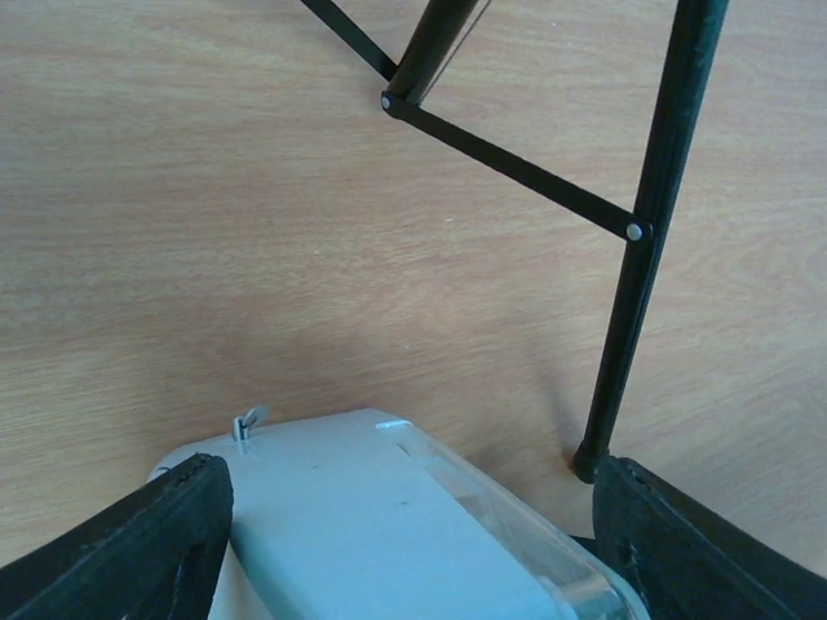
How far do I shift left or right to line up with the black music stand seen at (446, 20)? Tell me briefly. Looks like 0.013 meters to the right.
How far should the end effector advance along its axis to be level with the black music stand seen at (446, 20)? Tell me briefly. About 0.181 meters along the axis.
